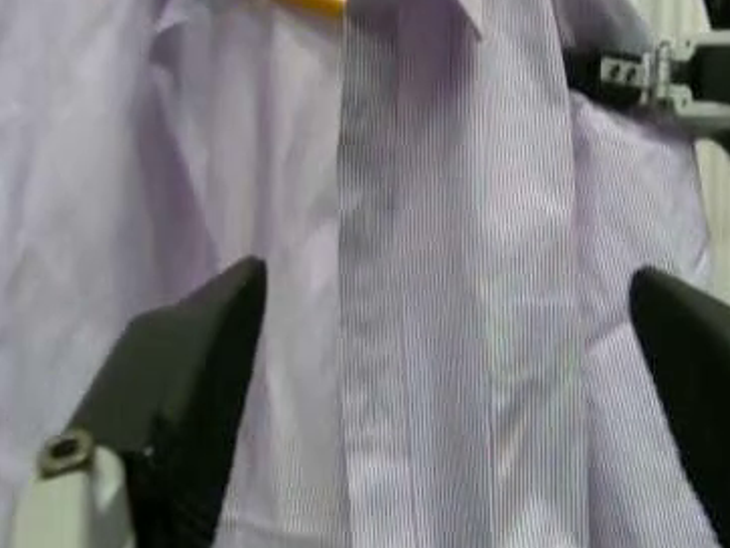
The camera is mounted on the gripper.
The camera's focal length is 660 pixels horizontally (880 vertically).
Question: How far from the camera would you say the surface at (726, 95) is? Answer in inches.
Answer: 14 inches

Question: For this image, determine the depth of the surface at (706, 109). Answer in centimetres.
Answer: 37 centimetres

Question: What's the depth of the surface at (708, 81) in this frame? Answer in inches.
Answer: 14 inches

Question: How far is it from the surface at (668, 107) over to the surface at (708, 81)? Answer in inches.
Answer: 1 inch

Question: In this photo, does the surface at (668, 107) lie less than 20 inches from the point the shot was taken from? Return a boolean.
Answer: true

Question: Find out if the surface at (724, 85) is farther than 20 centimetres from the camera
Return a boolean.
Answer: true

